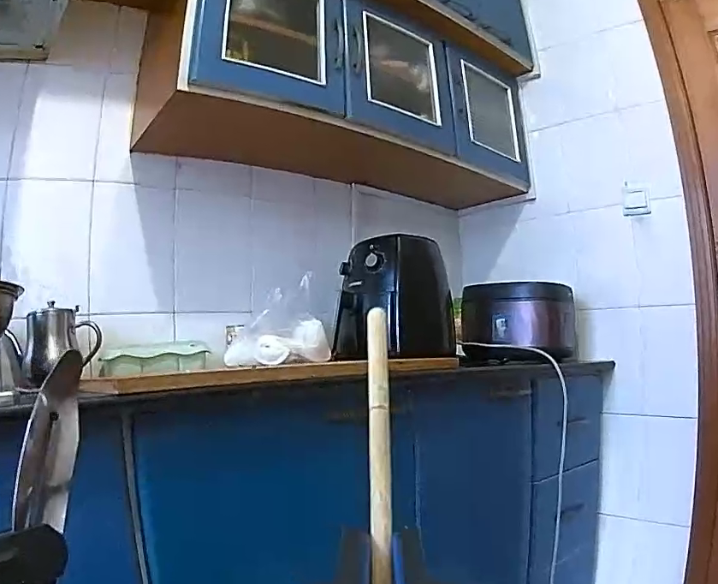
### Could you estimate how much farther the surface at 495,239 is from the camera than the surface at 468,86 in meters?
0.26 meters

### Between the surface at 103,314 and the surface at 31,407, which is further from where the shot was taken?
The surface at 103,314

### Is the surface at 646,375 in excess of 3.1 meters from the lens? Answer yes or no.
No

